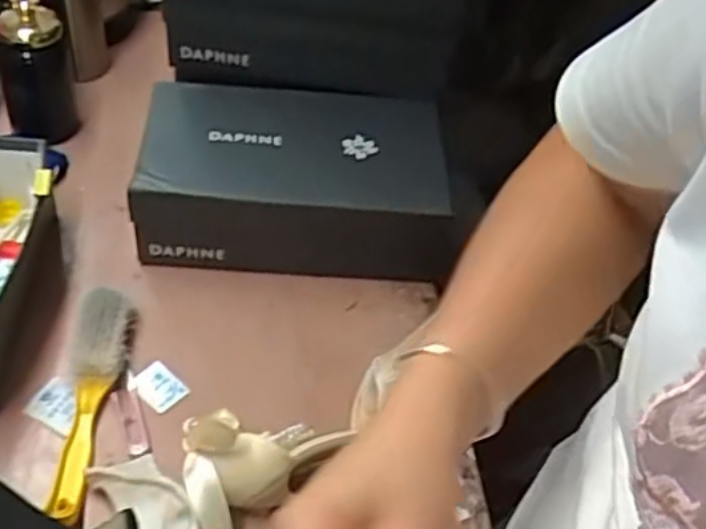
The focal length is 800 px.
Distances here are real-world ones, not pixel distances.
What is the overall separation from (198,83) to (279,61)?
89 mm

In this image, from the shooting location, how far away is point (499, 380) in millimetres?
402

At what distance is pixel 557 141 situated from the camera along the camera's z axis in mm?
455

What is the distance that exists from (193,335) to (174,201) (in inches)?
4.94

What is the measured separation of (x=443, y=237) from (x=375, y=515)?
1.546 feet

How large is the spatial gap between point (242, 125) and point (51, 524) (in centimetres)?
42.1

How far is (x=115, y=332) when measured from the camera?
0.68 metres

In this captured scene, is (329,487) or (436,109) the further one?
(436,109)

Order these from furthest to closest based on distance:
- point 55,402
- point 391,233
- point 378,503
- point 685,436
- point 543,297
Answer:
point 391,233, point 55,402, point 543,297, point 378,503, point 685,436

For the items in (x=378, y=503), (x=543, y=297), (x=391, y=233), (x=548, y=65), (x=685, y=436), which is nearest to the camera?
(x=685, y=436)

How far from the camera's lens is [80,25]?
3.093 ft

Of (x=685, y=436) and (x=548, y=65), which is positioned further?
(x=548, y=65)

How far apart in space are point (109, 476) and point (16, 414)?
0.11 meters

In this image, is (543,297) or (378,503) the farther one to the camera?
(543,297)

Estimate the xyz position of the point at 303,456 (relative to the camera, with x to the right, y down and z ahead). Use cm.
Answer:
(-3.8, 14.8, 61.1)

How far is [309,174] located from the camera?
761 millimetres

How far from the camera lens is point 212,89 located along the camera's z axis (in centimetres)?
83.6

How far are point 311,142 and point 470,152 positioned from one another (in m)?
0.40

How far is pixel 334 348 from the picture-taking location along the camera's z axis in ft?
2.45

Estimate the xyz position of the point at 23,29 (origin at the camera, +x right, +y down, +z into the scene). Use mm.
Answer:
(-336, -240, 791)

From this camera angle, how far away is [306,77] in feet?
2.81

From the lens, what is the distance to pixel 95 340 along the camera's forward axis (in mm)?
664

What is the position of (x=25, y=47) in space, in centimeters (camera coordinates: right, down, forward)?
(-33.4, -22.3, 79.2)
